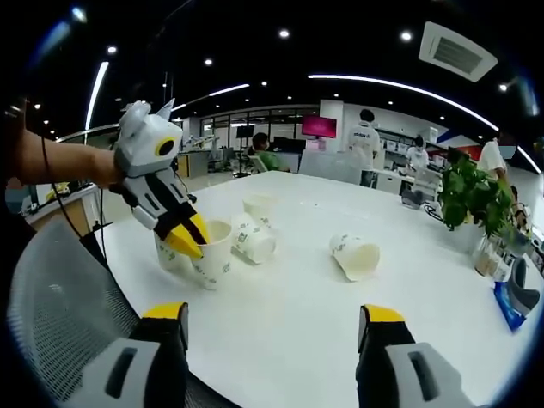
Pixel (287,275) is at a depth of 29.1 cm.
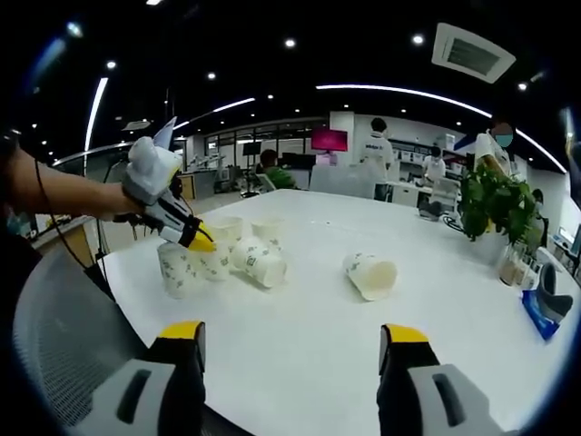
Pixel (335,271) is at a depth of 37.8 cm.
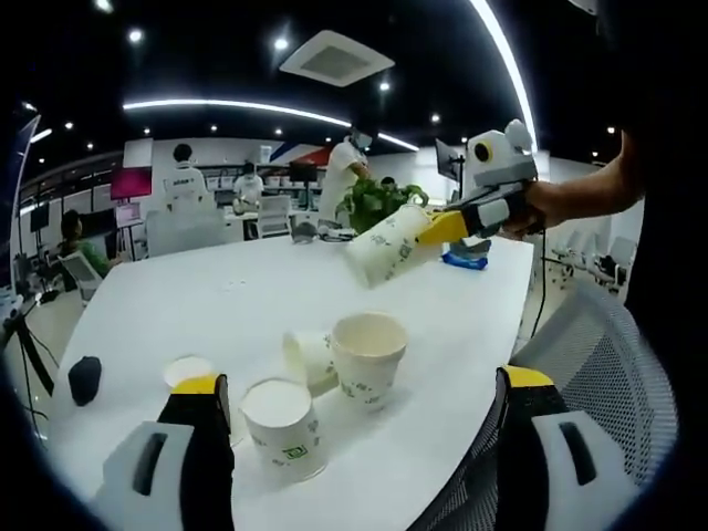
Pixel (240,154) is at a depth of 458.0 cm.
